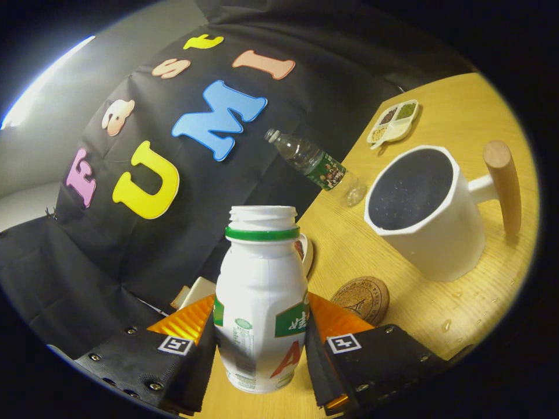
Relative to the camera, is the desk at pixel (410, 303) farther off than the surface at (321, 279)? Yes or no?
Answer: No
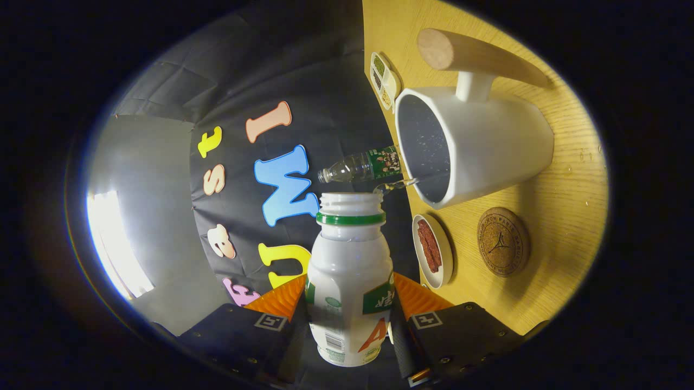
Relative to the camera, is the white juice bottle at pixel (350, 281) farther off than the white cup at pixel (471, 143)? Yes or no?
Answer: Yes
